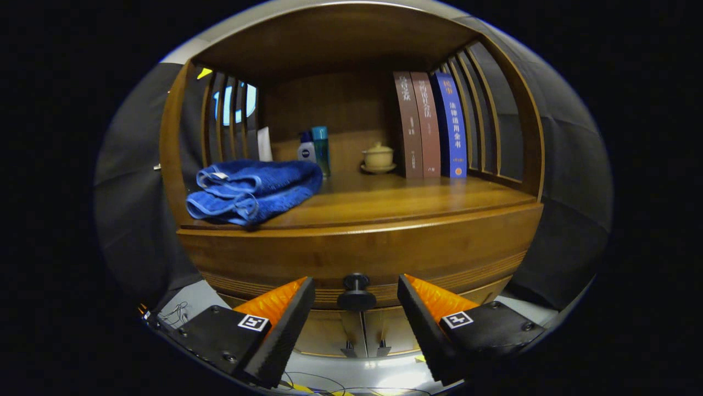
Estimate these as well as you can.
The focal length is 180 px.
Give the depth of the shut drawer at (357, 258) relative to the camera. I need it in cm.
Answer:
15.9 centimetres
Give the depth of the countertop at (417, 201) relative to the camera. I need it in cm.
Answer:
20.3 centimetres
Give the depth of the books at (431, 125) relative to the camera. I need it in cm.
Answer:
29.7 centimetres
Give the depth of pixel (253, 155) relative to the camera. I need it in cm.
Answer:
40.1 centimetres
